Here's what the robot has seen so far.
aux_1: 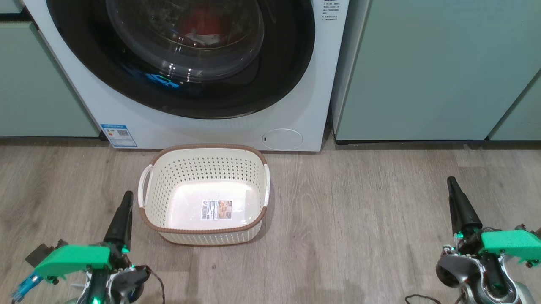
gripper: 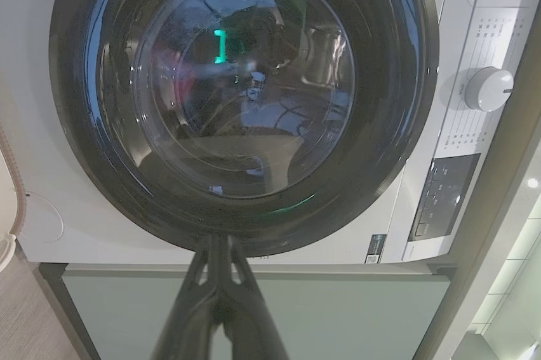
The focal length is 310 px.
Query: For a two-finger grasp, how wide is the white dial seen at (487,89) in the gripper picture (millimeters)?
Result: 59 mm
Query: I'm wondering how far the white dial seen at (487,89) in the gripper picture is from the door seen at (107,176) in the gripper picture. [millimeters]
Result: 528 mm
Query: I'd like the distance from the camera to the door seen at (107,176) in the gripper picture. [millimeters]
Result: 462 mm
